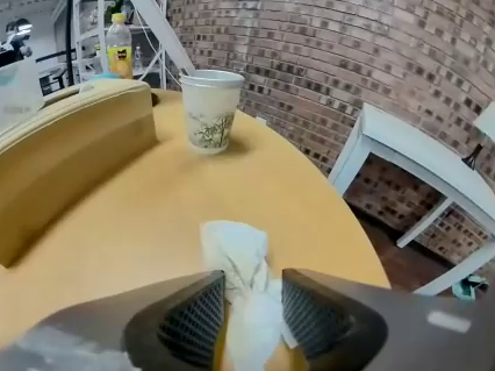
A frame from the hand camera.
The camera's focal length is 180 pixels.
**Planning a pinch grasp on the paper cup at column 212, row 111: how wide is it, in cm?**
~6.2 cm

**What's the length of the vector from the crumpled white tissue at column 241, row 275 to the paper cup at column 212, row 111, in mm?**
~169 mm

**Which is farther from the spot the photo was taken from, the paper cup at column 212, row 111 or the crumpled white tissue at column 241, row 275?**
the paper cup

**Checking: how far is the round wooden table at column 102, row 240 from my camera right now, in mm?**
~121 mm

